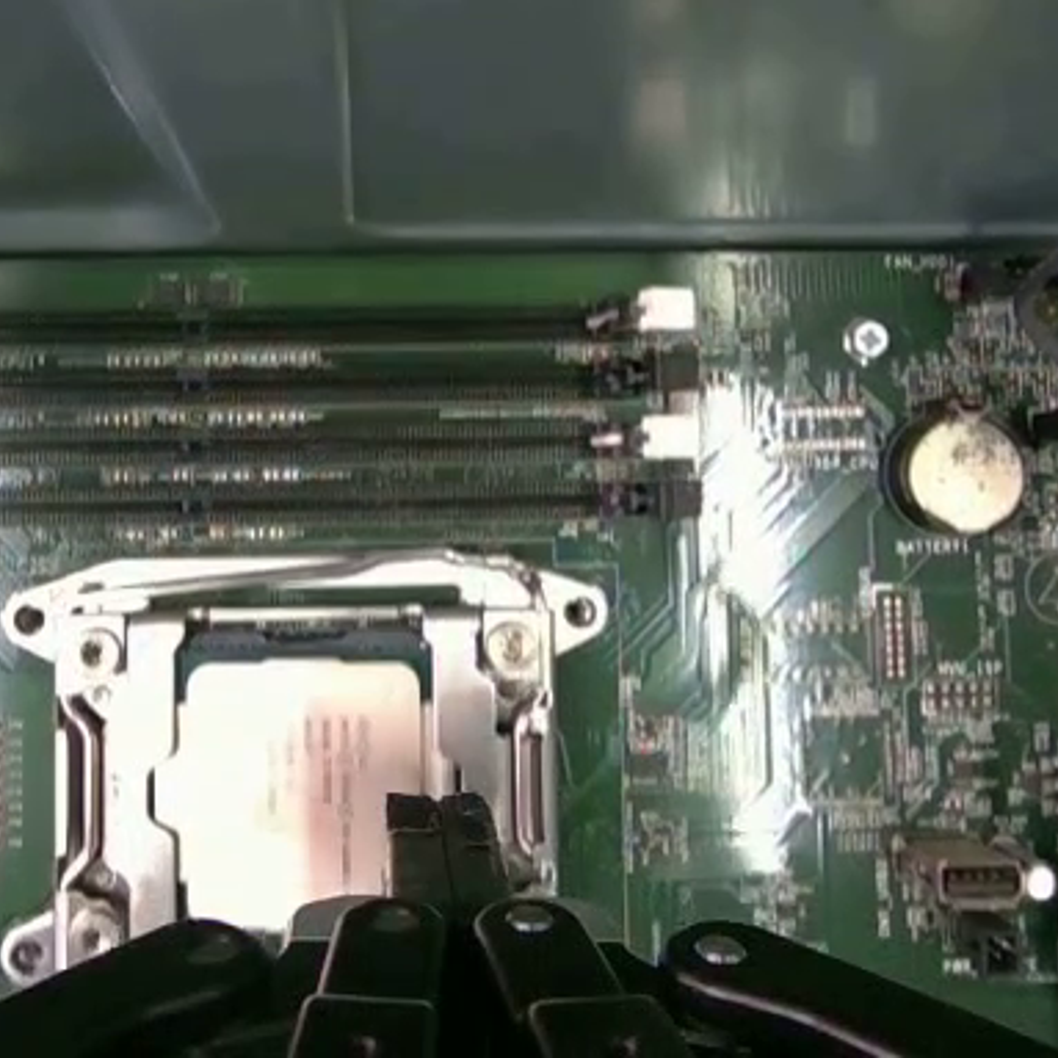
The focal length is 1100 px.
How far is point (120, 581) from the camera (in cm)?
18.7
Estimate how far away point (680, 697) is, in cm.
18.7
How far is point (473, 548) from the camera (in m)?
0.188
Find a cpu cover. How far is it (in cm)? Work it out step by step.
Location: (302, 611)
Edge pixels: (53, 771), (556, 756)
Size in pixels = √((556 − 53)² + (771 − 756)²) = 503 px
Actual size ≈ 8.3 cm
Depth = focal length × actual size ÷ size in pixels = 1100 × 8.3 ÷ 503 = 18.2 cm
